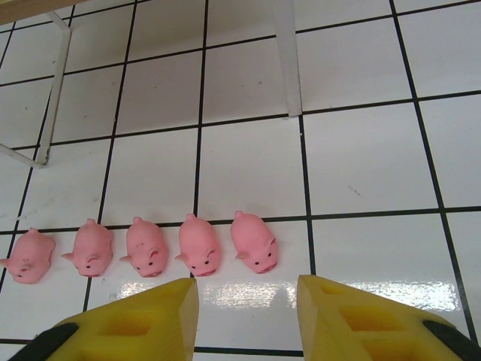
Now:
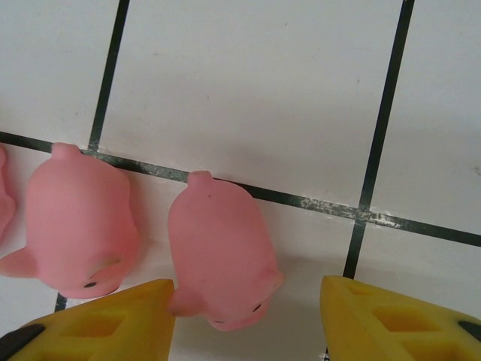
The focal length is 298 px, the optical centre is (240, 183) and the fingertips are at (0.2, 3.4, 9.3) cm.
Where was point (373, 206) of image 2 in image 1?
[312, 212]
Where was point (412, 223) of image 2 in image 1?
[332, 215]
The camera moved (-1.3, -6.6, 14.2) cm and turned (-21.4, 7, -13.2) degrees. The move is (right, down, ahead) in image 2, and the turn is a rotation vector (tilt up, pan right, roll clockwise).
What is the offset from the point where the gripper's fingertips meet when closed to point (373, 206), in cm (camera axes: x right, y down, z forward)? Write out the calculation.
Match in image 1: (312, 212)
Lens distortion: small
Without the rotation = (312, 212) rotated by (21.4, -7, 13.2) degrees = (280, 112)
Shift in y = 112 − 206 = -94 px
Pixels from centre = 112 − 183 = -71 px
Depth = (focal length × move down − pixels from centre × move ahead) / shift = (298 × (-6.6) − (-71) × 14.2) / (-94) = (-1966.8 − (-1008.2)) / (-94) = -958.6 / (-94) = 10.2 cm
Right of the camera = (x − centre x) × depth / focal length = (373 − 240) × 10.2 / 298 = 4.6 cm
Down from the camera = (y − centre y) × depth / focal length = (206 − 183) × 10.2 / 298 = 0.8 cm
Offset = (right, down, depth) − fingertips = (4.6, 0.8, 10.2) − (0.2, 3.4, 9.3) = (4.4, -2.6, 0.9) cm
Between the fingers? no
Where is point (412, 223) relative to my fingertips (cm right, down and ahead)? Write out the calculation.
Match in image 1: (332, 215)
Lens distortion: small
Without the rotation = (332, 215) rotated by (21.4, -7, 13.2) degrees = (298, 119)
Shift in x = 298 − 412 = -114 px
Pixels from centre = 298 − 240 = 58 px
Depth = (focal length × move right − pixels from centre × move ahead) / shift = (298 × (-1.3) − 58 × 14.2) / (-114) = (-387.4 − 823.6) / (-114) = -1211 / (-114) = 10.6 cm
Right of the camera = (x − centre x) × depth / focal length = (412 − 240) × 10.6 / 298 = 6.1 cm
Down from the camera = (y − centre y) × depth / focal length = (223 − 183) × 10.6 / 298 = 1.4 cm
Offset = (right, down, depth) − fingertips = (6.1, 1.4, 10.6) − (0.2, 3.4, 9.3) = (5.9, -2.0, 1.3) cm
Between the fingers? no
